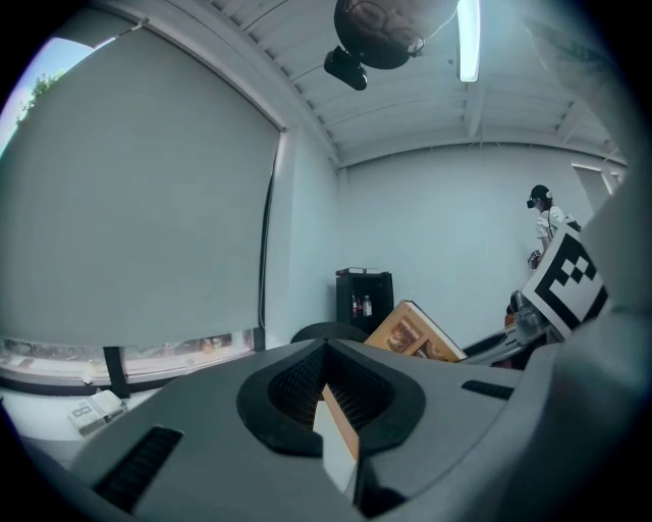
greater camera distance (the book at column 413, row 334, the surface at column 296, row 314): The surface at column 296, row 314
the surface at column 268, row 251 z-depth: 1.12 m
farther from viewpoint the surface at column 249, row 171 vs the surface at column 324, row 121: The surface at column 324, row 121
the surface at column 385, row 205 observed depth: 1.84 m
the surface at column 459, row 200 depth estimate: 1.44 m
